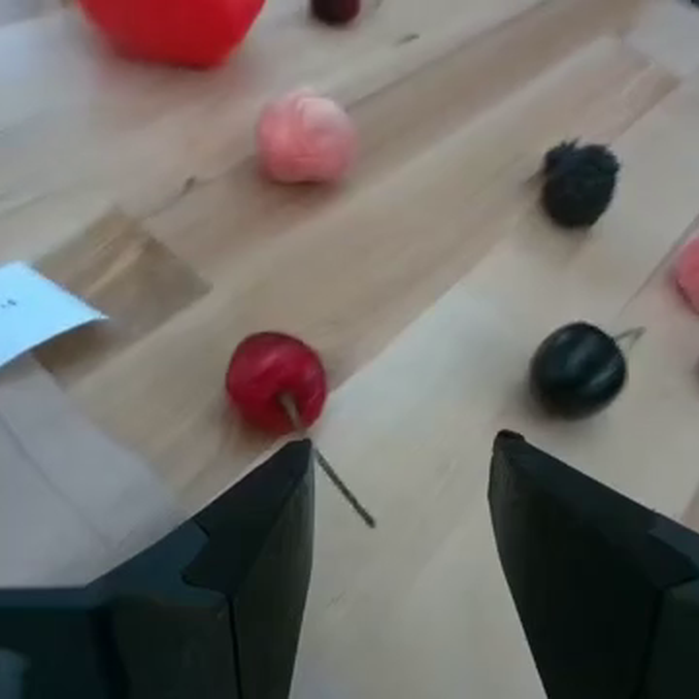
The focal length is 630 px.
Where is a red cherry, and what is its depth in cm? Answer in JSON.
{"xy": [276, 369], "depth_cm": 14.5}
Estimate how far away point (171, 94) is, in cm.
21.9
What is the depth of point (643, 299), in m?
0.217
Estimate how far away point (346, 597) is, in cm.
14.0
